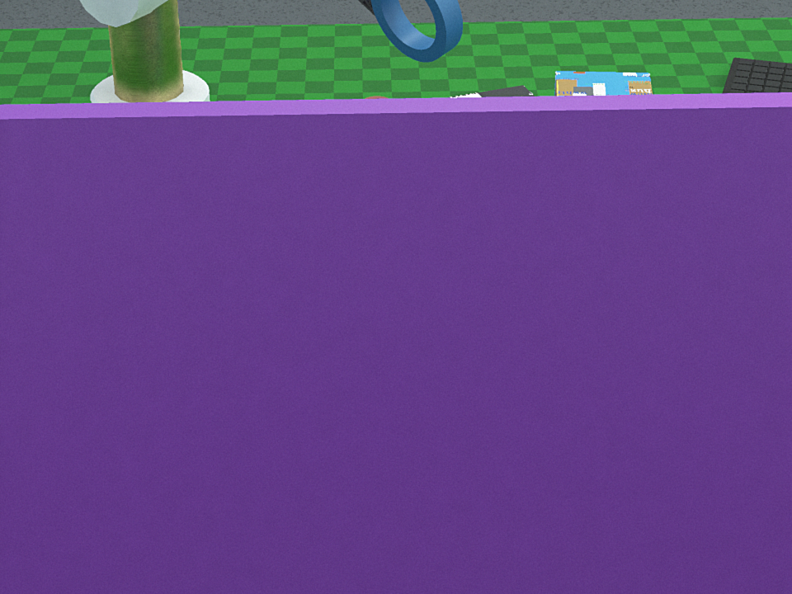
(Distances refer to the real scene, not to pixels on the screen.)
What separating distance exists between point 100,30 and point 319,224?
1.294m

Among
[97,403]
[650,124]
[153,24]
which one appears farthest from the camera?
[153,24]

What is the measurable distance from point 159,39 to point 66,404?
35.91 inches

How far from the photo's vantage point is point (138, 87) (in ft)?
6.484

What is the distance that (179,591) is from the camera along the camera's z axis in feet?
3.924

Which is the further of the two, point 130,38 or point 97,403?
point 130,38

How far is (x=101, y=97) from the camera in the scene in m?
2.002

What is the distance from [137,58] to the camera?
6.422 ft

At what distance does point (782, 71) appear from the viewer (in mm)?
2098

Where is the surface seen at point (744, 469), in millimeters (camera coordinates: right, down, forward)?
(231, 114, 1153)

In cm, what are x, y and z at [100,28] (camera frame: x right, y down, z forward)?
(-38.5, -35.0, 226.9)

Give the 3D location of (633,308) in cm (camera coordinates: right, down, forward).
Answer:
(14.8, 0.7, 108.6)

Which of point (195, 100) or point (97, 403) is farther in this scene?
point (195, 100)

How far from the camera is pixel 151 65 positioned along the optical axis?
1963mm

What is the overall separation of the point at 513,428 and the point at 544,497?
0.202 feet

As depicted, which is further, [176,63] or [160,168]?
[176,63]

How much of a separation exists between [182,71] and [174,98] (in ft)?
0.132

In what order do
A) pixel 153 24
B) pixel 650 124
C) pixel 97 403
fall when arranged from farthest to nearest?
1. pixel 153 24
2. pixel 97 403
3. pixel 650 124

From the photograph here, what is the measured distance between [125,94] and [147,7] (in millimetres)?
122

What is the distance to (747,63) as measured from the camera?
2117mm

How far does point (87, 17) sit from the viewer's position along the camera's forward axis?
13.393 ft

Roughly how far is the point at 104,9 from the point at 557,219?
3.288 feet

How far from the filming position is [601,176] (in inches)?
40.85
